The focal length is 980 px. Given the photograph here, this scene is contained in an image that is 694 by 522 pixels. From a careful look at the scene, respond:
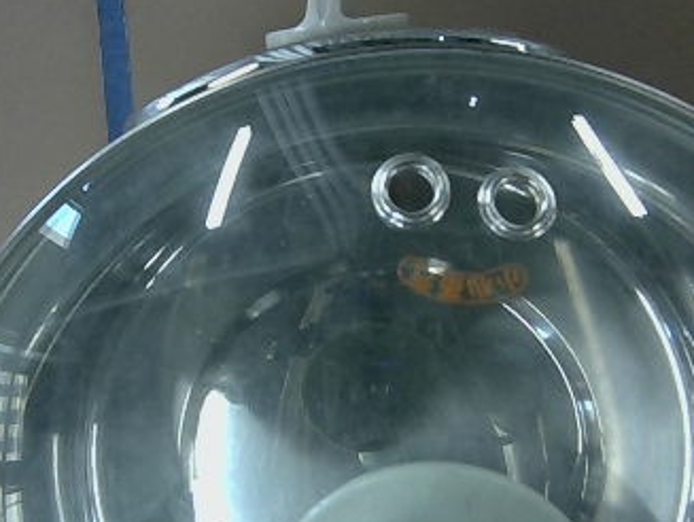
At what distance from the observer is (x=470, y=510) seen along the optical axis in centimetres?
18.0

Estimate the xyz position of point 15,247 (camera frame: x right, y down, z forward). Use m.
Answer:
(-0.072, -0.003, 0.210)

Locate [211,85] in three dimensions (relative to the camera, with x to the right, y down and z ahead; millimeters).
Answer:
(-29, -38, 209)

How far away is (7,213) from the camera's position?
1.141ft

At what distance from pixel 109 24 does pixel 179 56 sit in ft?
0.089

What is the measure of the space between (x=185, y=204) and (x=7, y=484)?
0.268ft

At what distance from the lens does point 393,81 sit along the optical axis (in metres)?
0.215

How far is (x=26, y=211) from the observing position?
0.348 meters

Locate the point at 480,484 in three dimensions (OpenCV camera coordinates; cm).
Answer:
(2.5, 4.2, 18.6)

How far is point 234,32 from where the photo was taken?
1.125ft

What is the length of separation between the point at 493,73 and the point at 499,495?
88mm

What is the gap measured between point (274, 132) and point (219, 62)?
13.4 cm

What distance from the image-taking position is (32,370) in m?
0.231

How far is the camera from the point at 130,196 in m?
0.218

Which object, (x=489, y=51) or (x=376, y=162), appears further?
(x=376, y=162)

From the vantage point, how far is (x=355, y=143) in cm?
22.7

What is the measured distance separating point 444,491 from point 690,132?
94 mm

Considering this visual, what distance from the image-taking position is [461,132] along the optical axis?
226 mm
